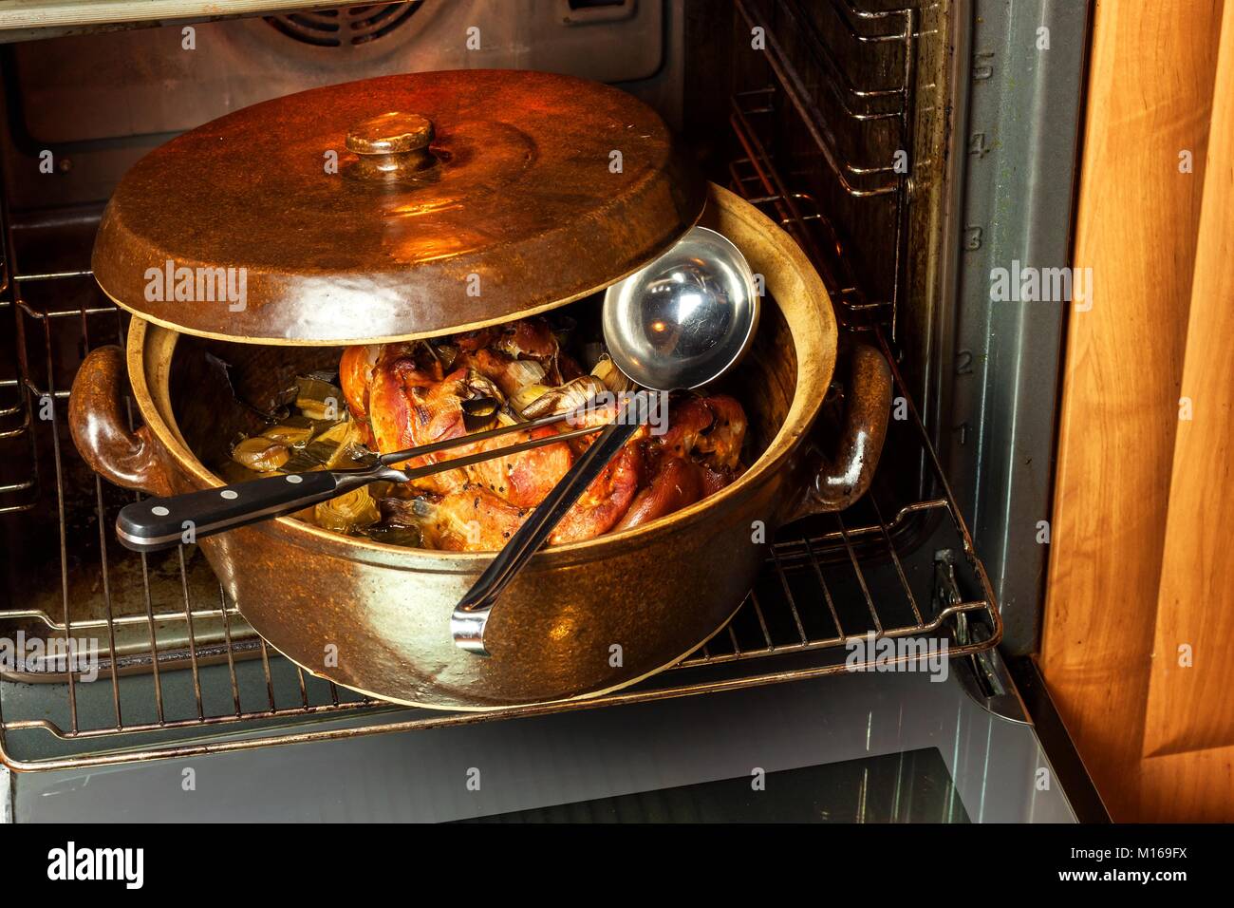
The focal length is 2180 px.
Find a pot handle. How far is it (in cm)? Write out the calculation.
Location: (854, 435)
Edges: (830, 510), (880, 352)
Size in pixels = √((880 − 830)² + (510 − 352)²) = 166 px
Real size ≈ 8.5 cm
Depth = focal length × real size / size in pixels = 2180 × 8.5 / 166 = 111.6 cm
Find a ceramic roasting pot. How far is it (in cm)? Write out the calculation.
Location: (415, 591)
Edges: (94, 349), (852, 498)
Size in pixels = √((852 − 94)² + (498 − 349)²) = 773 px
Real size ≈ 37.8 cm
Depth = focal length × real size / size in pixels = 2180 × 37.8 / 773 = 106.6 cm
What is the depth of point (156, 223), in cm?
107.3
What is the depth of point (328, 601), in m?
1.042
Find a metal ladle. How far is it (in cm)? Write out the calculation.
Location: (650, 353)
Edges: (458, 643), (732, 246)
Size in pixels = √((732 − 458)² + (643 − 246)²) = 482 px
Real size ≈ 26.6 cm
Depth = focal length × real size / size in pixels = 2180 × 26.6 / 482 = 120.3 cm
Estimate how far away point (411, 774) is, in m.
1.209
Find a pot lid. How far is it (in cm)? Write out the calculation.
Location: (394, 208)
Edges: (98, 247), (695, 173)
Size in pixels = √((695 − 98)² + (247 − 173)²) = 602 px
Real size ≈ 29.7 cm
Depth = focal length × real size / size in pixels = 2180 × 29.7 / 602 = 107.6 cm
